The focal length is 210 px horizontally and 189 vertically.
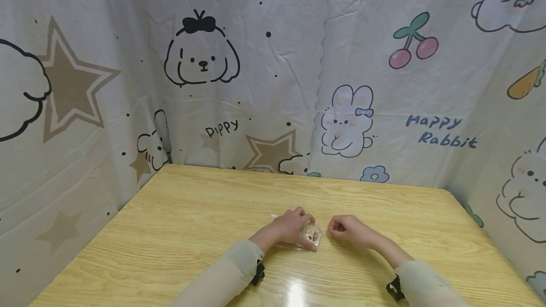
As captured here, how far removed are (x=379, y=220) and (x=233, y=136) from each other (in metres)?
0.516

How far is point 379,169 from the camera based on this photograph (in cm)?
70.9

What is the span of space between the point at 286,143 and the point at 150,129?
1.469ft

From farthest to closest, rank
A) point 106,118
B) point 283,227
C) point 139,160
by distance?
point 139,160, point 106,118, point 283,227

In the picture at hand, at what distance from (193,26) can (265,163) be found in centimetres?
47.4

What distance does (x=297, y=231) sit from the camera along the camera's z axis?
1.591 ft

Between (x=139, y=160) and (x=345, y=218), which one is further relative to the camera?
(x=139, y=160)

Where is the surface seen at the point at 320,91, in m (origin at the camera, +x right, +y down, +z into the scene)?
(0.134, -0.197, 0.595)

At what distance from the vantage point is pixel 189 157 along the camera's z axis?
0.764 meters

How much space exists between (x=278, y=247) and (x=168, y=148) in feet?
1.808

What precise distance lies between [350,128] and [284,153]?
22.6 centimetres

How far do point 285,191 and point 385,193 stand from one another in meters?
0.327

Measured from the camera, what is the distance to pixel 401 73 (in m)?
0.554

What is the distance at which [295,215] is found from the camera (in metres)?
0.538

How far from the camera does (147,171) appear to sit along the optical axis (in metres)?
0.694

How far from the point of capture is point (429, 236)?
21.38 inches

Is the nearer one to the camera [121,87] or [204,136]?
[121,87]

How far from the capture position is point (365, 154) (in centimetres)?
69.0

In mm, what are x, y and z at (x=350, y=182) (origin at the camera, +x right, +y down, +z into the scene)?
(267, 110, 723)

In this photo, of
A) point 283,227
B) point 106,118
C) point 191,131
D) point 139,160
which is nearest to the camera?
point 283,227

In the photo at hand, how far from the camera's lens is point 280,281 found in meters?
0.437

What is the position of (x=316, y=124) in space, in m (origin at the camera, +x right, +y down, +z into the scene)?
(0.132, -0.103, 0.646)

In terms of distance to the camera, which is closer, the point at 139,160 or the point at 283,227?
the point at 283,227
